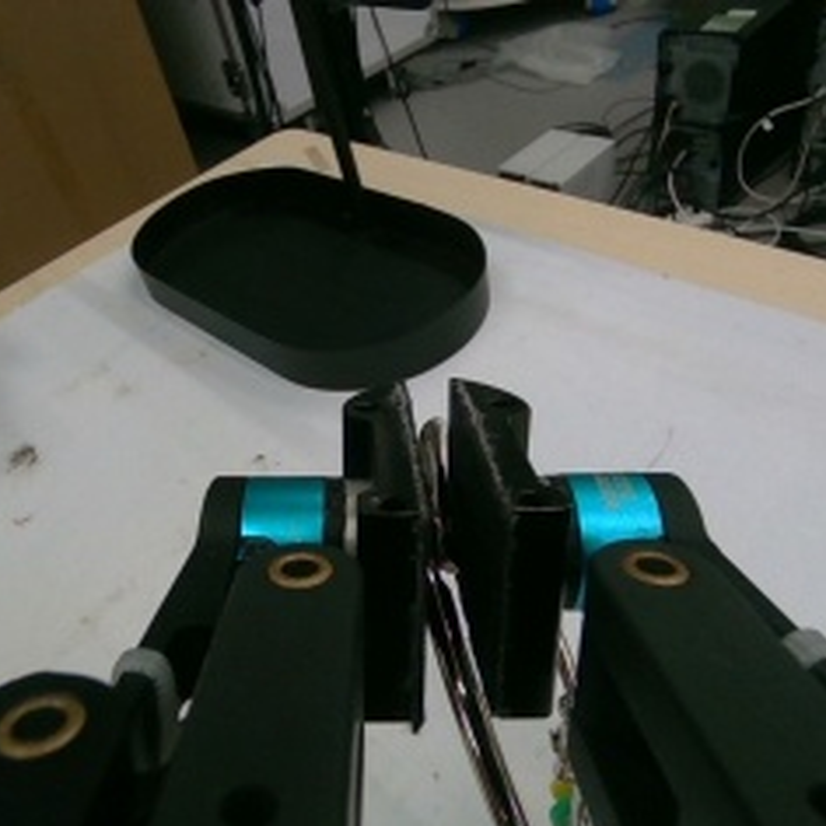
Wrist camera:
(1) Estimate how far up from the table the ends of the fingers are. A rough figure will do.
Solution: 0.20 meters
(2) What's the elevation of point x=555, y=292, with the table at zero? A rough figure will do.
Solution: 0.00 meters
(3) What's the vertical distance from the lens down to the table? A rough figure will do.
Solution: 0.28 meters
